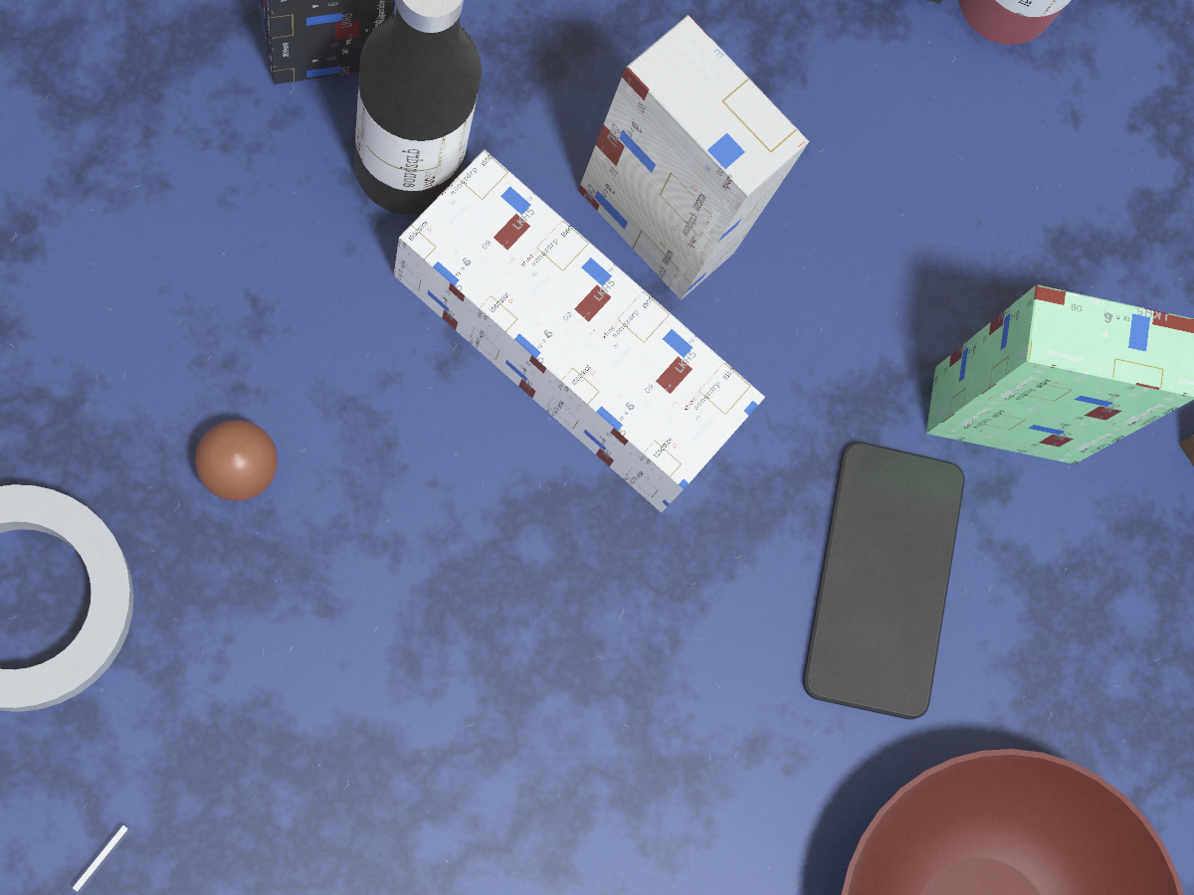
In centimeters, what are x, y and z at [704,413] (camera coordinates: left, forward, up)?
(-5.6, 104.2, 1.8)

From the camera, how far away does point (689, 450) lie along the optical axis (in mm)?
1037

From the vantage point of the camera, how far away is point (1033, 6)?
3.731 ft

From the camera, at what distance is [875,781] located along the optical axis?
108.6 cm

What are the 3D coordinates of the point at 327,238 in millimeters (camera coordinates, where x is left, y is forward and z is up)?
(149, 1107, 116)

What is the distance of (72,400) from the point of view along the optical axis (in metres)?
1.069

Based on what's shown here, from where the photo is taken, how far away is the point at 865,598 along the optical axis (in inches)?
43.21

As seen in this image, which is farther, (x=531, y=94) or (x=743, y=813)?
(x=531, y=94)

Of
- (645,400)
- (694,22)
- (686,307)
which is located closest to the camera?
(694,22)

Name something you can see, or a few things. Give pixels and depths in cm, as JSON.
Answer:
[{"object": "phone", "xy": [884, 581], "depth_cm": 110.1}]

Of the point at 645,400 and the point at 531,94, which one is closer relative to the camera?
the point at 645,400

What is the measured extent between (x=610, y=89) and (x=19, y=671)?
458mm

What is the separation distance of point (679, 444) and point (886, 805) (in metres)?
0.213

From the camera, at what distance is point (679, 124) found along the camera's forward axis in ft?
3.142

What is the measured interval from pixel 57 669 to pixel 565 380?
29.7 cm

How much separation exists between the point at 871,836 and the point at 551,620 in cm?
20.3

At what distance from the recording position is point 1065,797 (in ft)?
3.487

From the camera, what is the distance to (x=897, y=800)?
3.369 ft
